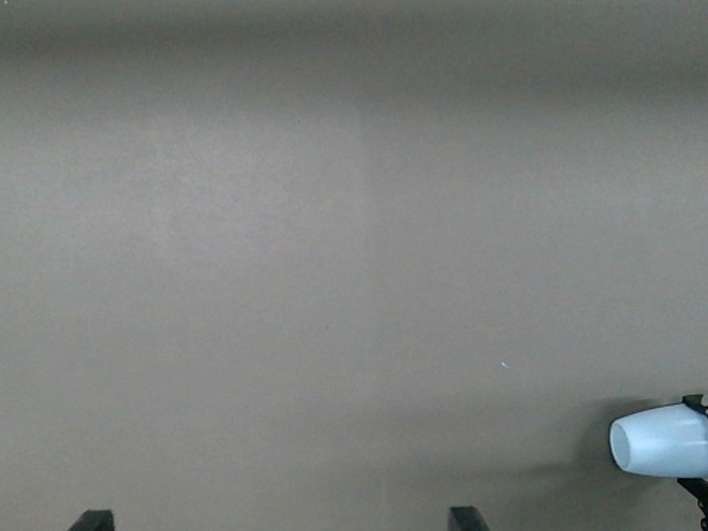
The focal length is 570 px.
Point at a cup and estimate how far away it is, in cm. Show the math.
Pixel: (660, 442)
Edge pixels: (664, 477), (667, 405)
Apparent size = √((667 − 664)² + (477 − 405)²) = 72 px
Real size ≈ 7.0 cm
Depth = focal length × real size / apparent size = 570 × 7.0 / 72 = 55.4 cm
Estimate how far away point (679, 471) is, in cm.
54.3
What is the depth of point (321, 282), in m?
0.589
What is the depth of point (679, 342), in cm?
59.9
